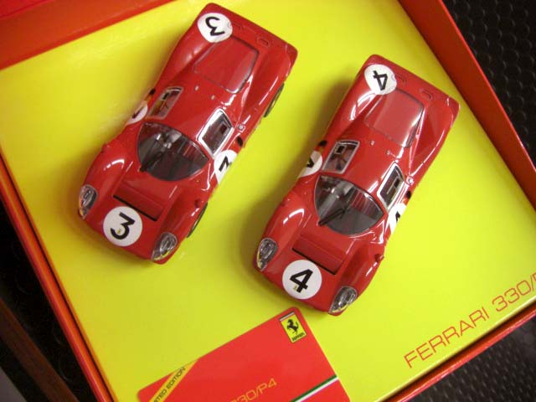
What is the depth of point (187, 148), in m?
0.275
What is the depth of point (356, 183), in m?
0.278
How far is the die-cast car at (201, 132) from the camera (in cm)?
29.1
